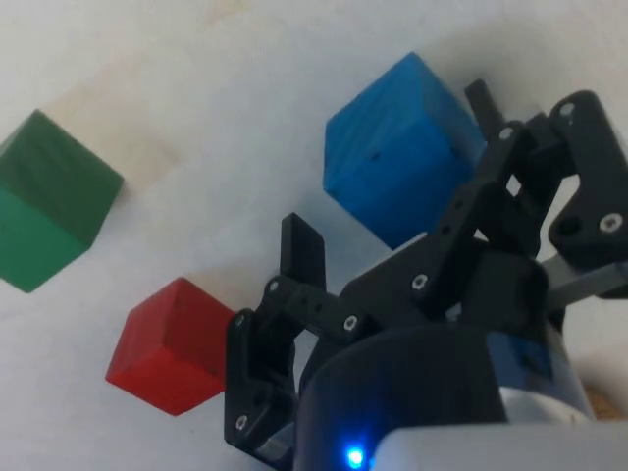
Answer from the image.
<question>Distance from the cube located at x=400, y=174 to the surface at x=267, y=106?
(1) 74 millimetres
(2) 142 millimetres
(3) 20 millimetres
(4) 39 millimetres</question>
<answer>1</answer>
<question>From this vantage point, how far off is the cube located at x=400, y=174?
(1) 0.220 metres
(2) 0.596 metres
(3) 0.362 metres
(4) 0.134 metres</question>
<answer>1</answer>
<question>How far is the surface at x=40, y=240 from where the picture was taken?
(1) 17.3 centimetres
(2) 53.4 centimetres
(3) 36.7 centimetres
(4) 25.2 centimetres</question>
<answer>4</answer>
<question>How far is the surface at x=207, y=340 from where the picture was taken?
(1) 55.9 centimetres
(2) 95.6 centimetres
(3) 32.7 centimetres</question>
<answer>3</answer>
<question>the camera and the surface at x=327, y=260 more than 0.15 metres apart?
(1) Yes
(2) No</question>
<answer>1</answer>
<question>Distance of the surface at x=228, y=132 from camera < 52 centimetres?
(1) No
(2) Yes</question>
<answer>2</answer>
